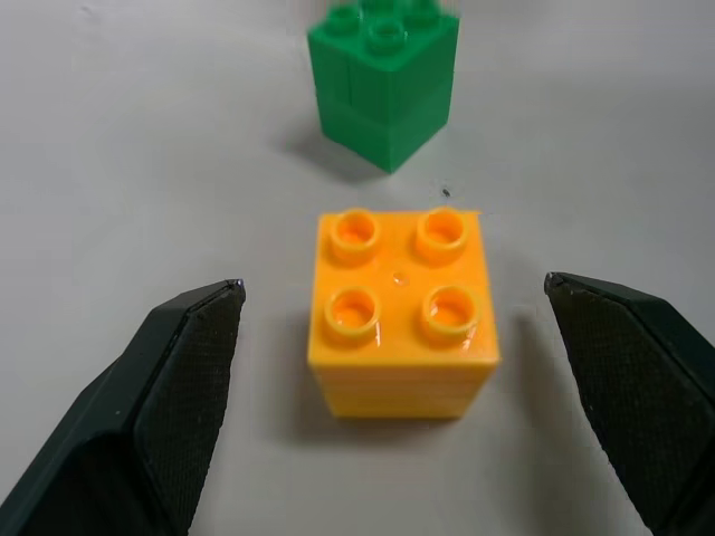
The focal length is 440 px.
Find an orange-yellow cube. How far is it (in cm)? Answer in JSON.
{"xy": [402, 329], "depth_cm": 7.7}
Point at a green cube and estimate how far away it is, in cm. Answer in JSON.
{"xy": [384, 78], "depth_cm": 11.2}
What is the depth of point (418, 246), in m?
0.085
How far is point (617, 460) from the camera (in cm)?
7.4
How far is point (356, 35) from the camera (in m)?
0.118
